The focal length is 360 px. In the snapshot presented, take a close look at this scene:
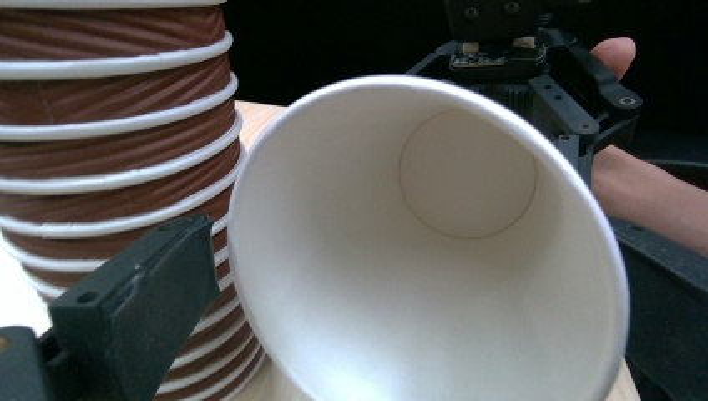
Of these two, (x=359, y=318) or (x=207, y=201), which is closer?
(x=359, y=318)

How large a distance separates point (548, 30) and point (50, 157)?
0.223 metres

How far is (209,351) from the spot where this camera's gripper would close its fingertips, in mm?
102

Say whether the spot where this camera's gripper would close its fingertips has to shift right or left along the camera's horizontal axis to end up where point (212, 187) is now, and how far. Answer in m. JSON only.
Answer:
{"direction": "left", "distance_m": 0.059}

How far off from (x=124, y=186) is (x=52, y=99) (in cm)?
2.7

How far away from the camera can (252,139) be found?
463 millimetres

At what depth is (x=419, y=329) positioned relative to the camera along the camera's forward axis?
3.60 inches

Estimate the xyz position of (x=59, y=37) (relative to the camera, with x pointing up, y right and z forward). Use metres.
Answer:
(0.038, -0.069, 0.084)

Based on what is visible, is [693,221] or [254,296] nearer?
[254,296]

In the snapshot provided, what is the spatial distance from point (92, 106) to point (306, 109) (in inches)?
2.30

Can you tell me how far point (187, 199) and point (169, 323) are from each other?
0.064 metres

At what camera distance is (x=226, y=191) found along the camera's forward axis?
0.138m

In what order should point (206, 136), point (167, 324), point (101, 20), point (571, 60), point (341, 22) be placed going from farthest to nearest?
point (341, 22), point (571, 60), point (206, 136), point (101, 20), point (167, 324)

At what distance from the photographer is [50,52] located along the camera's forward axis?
84 mm

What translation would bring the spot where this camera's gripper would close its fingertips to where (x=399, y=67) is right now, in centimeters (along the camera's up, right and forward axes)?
(27.0, 8.0, 59.9)

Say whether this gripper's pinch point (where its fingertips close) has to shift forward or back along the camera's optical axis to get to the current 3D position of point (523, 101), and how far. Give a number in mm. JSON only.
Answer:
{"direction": "forward", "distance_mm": 65}

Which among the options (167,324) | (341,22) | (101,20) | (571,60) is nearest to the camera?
(167,324)

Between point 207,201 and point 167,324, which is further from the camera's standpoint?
point 207,201

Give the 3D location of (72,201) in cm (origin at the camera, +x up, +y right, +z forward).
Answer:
(0.0, -8.0, 10.3)

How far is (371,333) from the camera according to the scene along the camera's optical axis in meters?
0.091

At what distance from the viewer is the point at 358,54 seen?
720 millimetres

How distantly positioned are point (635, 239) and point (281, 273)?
0.273 feet

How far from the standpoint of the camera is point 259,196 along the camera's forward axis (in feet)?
0.251

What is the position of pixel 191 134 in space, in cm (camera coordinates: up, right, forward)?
(2.1, -5.2, 11.5)

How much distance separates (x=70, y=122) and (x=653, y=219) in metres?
0.301

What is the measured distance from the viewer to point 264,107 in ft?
1.884

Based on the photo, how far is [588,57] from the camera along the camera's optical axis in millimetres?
167
